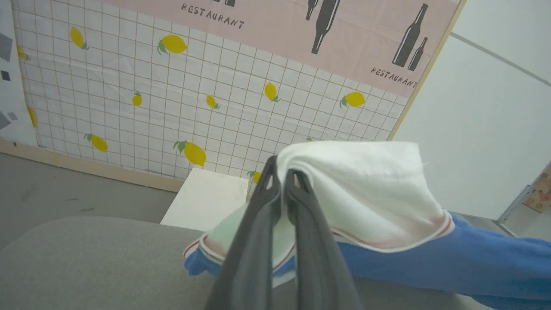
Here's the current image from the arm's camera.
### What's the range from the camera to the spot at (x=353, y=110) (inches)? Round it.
approximately 28in

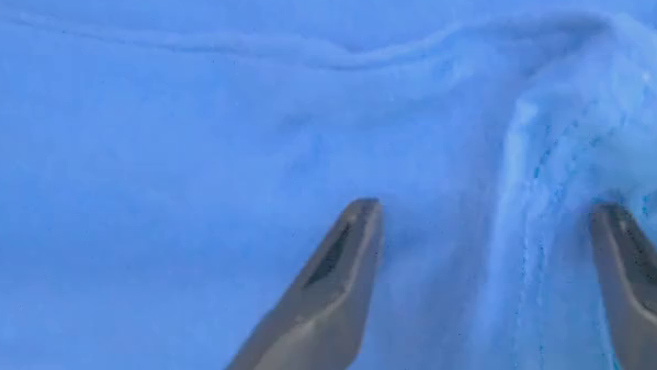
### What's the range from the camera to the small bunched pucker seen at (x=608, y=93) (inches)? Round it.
approximately 3in

